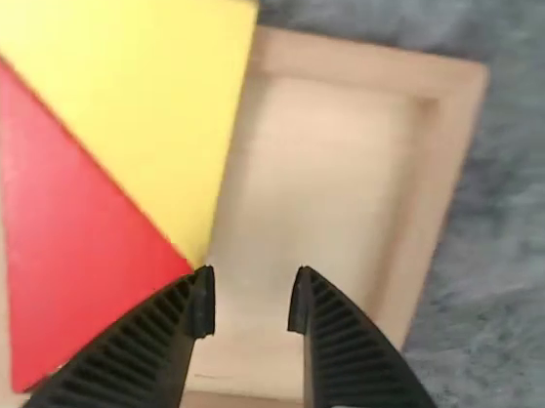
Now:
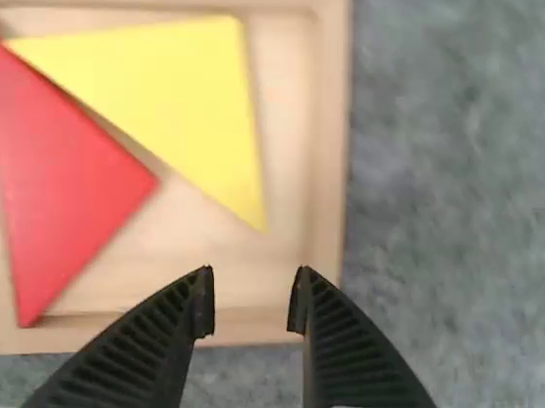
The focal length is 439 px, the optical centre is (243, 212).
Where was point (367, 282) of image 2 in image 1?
[440, 382]
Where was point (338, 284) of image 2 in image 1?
hidden
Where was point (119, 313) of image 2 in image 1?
hidden
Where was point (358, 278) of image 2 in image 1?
[430, 376]
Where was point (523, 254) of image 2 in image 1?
out of view
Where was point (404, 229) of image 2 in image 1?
[495, 331]
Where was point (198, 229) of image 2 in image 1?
[247, 321]
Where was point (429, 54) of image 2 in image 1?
out of view
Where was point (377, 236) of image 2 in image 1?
[460, 337]
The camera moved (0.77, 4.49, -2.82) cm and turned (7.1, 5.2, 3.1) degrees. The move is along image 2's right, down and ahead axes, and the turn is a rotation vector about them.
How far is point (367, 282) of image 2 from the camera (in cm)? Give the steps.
Match in image 1: (440, 382)
Lens distortion: small
Corrected for the turn = (440, 382) rotated by (-7.1, -5.2, -3.1) degrees = (414, 430)
Parallax in y = 430 - 282 = 148 px
Pixels from centre = 430 - 212 = 218 px
Depth = (focal length · move down - pixels from centre · move ahead) / parallax = (439 · 4.49 - 218 · (-2.82)) / 148 = (1971.11 - (-614.76)) / 148 = 2585.87 / 148 = 17.5 cm
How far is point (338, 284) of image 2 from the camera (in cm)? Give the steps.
Match in image 1: hidden, so can't triangulate
Depth by eye ≈ 17.2 cm
